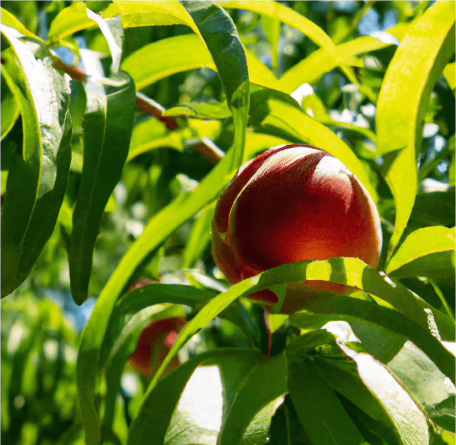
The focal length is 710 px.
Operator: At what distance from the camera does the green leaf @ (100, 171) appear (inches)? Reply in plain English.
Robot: Along the camera's viewing axis, the green leaf @ (100, 171) is 10in out.
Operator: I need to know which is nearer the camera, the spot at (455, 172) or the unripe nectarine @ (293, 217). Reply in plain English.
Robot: Weighing the spot at (455, 172) against the unripe nectarine @ (293, 217) for camera distance, the nearer is the unripe nectarine @ (293, 217).
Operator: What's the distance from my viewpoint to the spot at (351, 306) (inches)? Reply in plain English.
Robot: Relative to the camera, the spot at (351, 306) sits at a depth of 10in.
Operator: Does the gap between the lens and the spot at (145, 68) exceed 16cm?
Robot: yes
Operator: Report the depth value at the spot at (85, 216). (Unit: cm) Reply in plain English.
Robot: The range from the camera to the spot at (85, 216) is 26cm.
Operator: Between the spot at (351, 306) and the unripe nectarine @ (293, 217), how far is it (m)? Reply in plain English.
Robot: From the unripe nectarine @ (293, 217) to the spot at (351, 306) it is 0.04m.
